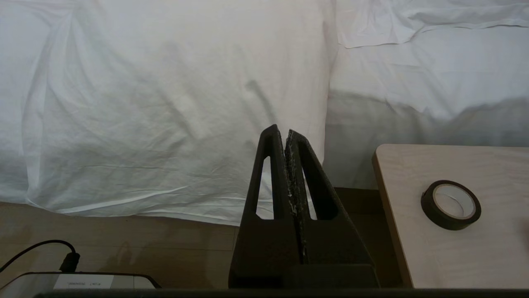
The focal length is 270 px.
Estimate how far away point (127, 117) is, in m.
0.32
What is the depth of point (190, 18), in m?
0.31
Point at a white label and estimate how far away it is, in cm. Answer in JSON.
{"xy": [68, 280], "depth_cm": 50.2}
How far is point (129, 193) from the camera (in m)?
0.38
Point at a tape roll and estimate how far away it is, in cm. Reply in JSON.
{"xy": [449, 188], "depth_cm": 30.9}
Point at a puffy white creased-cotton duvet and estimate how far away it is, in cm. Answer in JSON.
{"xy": [147, 84], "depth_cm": 30.5}
